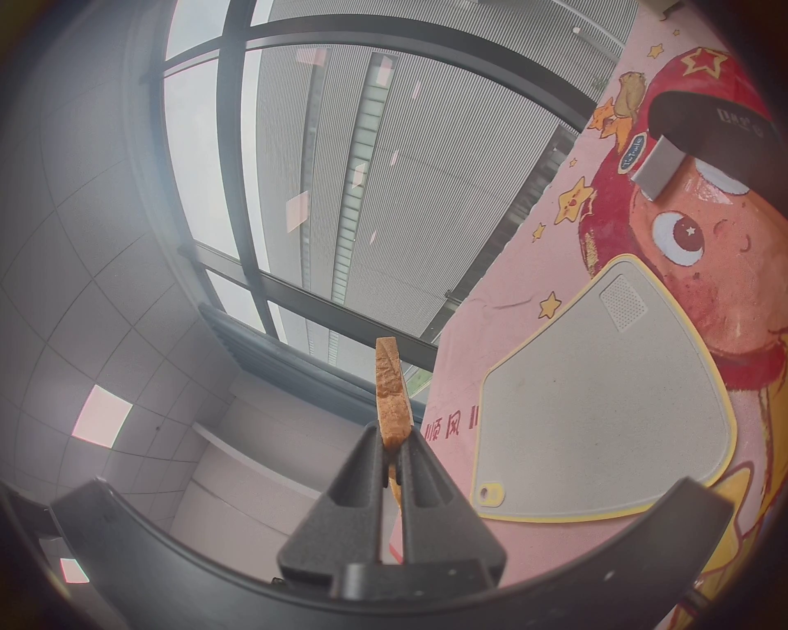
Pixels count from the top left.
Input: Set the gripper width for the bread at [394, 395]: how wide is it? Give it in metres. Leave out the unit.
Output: 0.014
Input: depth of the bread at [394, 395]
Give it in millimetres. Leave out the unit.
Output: 91
